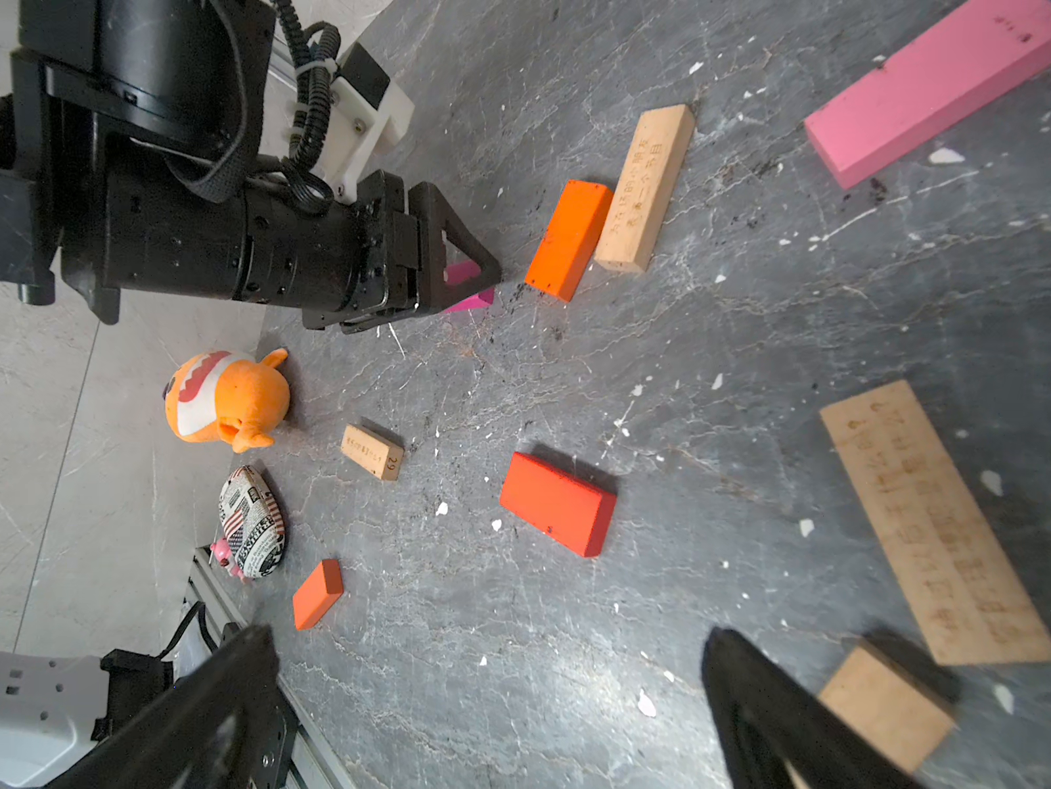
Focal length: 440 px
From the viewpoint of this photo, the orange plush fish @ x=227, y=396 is 0.50 meters away.
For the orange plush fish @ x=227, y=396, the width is 0.10 meters.
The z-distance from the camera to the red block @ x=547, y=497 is 0.23 meters.
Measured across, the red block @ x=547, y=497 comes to 0.03 meters.
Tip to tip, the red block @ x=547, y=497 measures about 0.06 meters.
